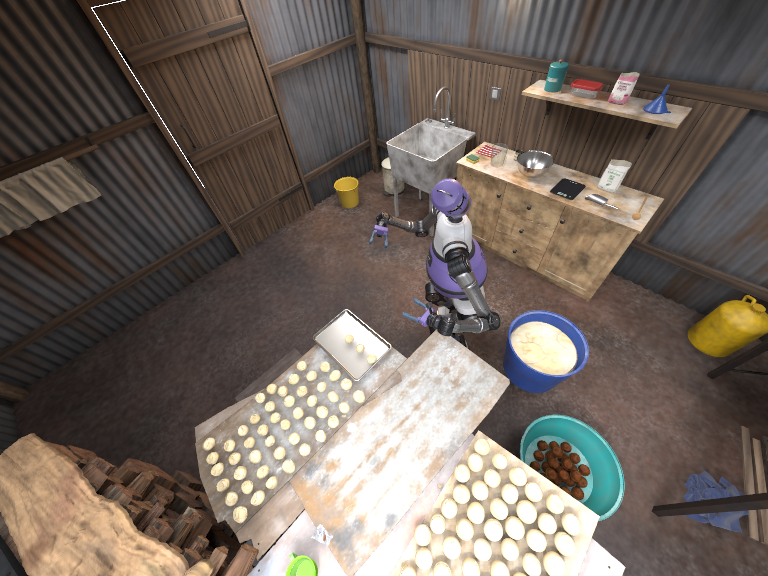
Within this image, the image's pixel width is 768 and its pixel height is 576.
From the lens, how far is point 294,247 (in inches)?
131.07

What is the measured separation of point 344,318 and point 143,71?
7.086 feet

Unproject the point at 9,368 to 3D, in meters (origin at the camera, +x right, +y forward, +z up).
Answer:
(-2.941, 2.430, -0.632)

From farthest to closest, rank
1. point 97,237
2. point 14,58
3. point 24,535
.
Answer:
point 97,237, point 14,58, point 24,535

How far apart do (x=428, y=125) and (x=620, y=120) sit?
1.523m

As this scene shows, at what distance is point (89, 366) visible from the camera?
264.0 cm

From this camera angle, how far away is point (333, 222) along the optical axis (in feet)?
11.580

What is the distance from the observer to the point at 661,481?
1785 millimetres

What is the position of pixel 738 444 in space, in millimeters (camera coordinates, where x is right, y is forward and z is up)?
(2131, 1860, -941)

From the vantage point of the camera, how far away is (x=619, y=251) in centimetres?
210.7

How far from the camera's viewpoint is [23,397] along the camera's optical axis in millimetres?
2489

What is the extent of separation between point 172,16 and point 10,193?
1493 millimetres

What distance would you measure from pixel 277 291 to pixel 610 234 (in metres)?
2.724

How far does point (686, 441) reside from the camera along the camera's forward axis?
1895 millimetres

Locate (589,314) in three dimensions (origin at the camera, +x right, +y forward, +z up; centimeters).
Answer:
(165.7, 249.5, -21.4)

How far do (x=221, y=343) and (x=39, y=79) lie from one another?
6.564ft

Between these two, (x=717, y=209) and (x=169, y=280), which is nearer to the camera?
(x=717, y=209)

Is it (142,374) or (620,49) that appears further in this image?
(142,374)

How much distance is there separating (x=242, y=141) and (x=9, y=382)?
2702mm

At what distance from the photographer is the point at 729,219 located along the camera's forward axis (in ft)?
6.399

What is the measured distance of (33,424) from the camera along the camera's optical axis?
236.4cm

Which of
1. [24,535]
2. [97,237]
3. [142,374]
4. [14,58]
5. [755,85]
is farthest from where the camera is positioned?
[142,374]
